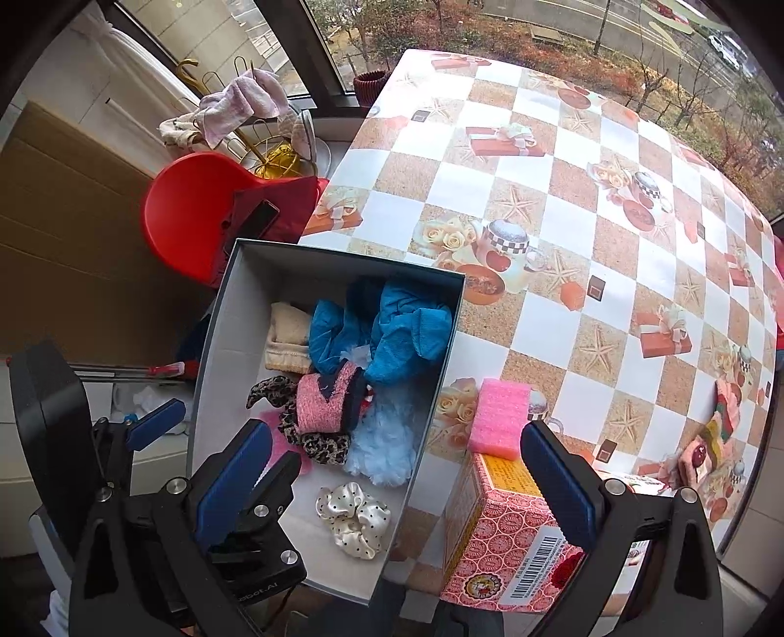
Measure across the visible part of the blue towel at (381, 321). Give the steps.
Real size ~ 8.0 cm
Edges: (368, 382), (391, 280)
Size in pixels = sqrt((391 - 368)**2 + (382 - 280)**2) = 105 px
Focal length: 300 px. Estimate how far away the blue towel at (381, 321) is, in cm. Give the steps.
Depth = focal length * real size / size in pixels = 300 * 8.0 / 105 = 22.9 cm
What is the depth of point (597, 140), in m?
0.283
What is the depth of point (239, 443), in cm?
8.8
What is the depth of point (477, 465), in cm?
20.4
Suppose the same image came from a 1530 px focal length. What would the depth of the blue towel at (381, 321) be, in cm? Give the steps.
Depth = focal length * real size / size in pixels = 1530 * 8.0 / 105 = 116.6 cm
